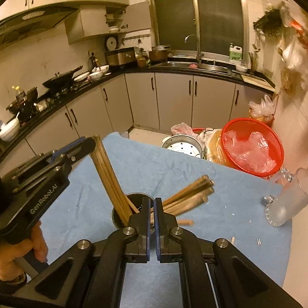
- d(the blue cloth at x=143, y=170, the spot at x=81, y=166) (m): 0.217
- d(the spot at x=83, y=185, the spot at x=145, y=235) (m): 0.377
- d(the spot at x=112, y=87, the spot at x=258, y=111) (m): 1.293
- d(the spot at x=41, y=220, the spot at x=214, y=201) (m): 0.502
